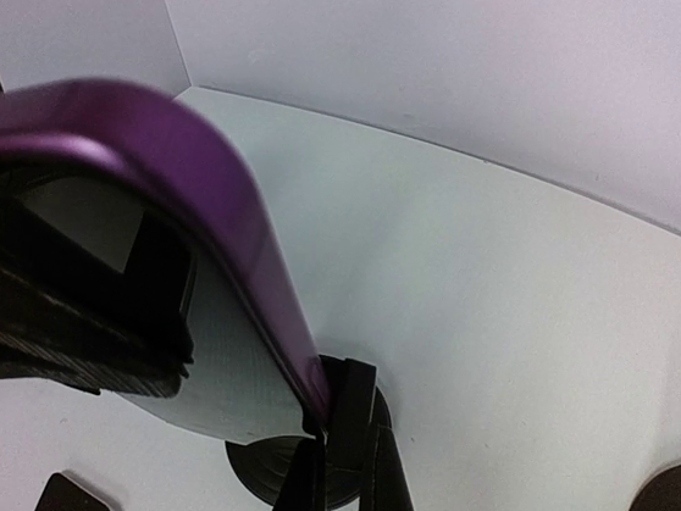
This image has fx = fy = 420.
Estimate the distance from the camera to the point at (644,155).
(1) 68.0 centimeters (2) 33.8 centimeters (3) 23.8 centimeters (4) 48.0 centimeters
2

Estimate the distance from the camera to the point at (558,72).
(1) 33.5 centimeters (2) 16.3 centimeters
1

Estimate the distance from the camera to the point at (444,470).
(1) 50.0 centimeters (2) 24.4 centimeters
2

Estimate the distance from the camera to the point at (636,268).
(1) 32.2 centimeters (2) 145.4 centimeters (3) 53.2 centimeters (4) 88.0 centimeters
1

